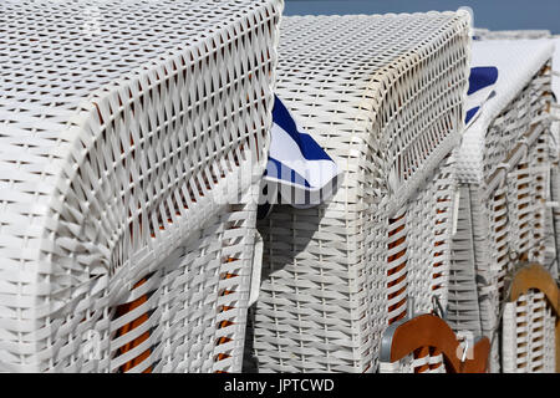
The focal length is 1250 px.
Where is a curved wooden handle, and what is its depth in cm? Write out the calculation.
Position in the image: (434, 338)
Opposite edges: (385, 332), (487, 356)
Size in the image = sqrt((487 - 385)**2 + (356 - 332)**2) = 105 px
True size ~ 25.0 cm
Distance = focal length * true size / size in the image = 1250 * 25.0 / 105 = 297.6 cm
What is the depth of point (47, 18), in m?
2.49
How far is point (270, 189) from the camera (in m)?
2.59
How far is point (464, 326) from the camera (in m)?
3.67
